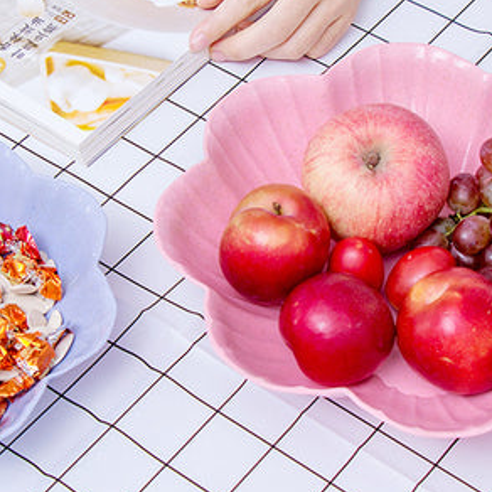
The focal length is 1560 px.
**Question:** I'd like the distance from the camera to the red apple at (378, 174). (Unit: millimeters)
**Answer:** 846 mm

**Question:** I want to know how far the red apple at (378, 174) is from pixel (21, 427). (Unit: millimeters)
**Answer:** 233 mm

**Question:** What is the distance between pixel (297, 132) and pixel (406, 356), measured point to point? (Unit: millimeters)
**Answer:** 162 mm

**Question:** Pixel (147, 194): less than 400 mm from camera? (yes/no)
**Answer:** no

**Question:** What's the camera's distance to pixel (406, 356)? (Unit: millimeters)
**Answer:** 810 mm

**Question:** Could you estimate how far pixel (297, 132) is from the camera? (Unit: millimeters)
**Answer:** 905 mm

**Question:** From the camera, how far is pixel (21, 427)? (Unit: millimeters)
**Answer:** 800 mm

